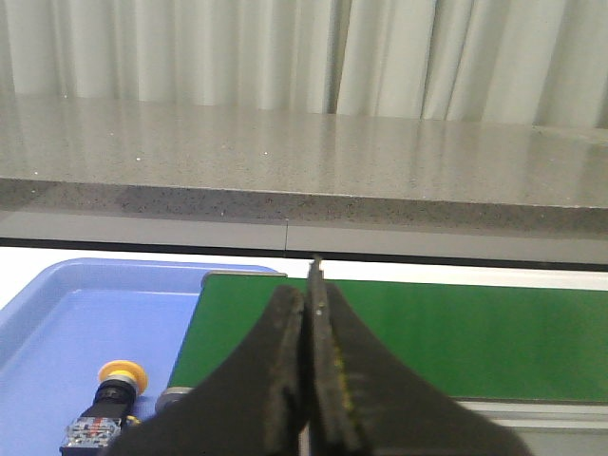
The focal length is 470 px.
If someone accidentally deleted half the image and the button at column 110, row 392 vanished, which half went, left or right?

Left.

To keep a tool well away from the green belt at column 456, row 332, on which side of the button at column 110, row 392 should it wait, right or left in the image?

Left.

